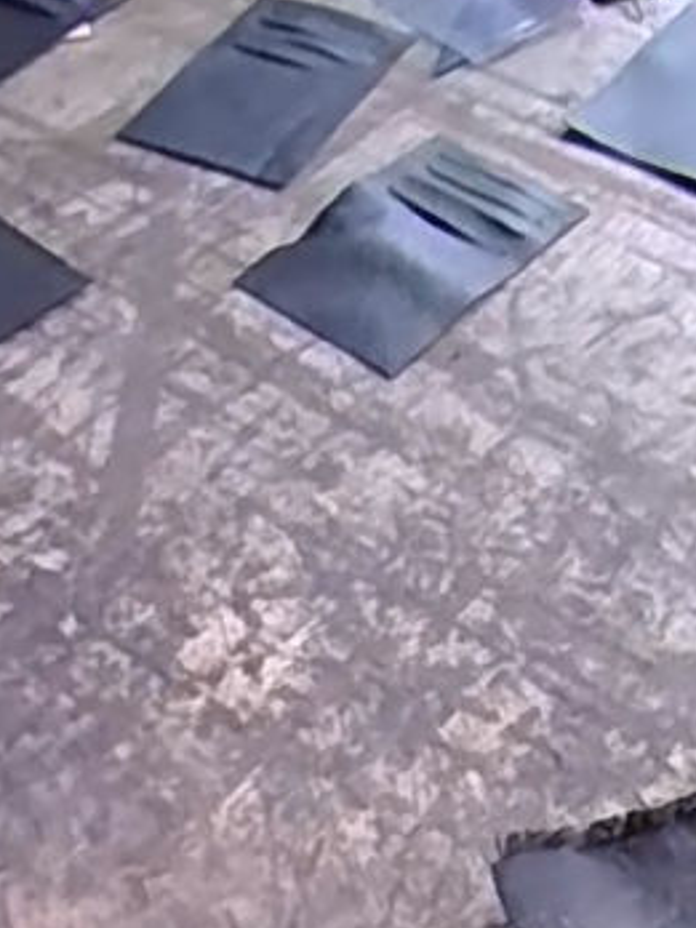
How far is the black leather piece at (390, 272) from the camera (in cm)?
58.6
